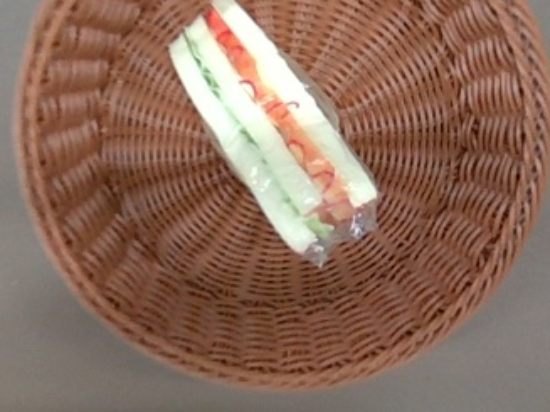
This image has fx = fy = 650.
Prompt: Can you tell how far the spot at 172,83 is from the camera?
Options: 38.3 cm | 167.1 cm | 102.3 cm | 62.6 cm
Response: 38.3 cm

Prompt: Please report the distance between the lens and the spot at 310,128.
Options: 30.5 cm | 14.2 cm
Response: 30.5 cm

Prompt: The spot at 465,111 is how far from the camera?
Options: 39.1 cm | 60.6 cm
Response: 39.1 cm

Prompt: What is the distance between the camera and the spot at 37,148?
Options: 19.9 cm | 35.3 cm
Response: 35.3 cm

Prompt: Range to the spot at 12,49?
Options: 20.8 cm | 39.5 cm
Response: 39.5 cm

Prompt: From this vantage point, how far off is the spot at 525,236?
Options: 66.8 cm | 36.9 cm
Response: 36.9 cm

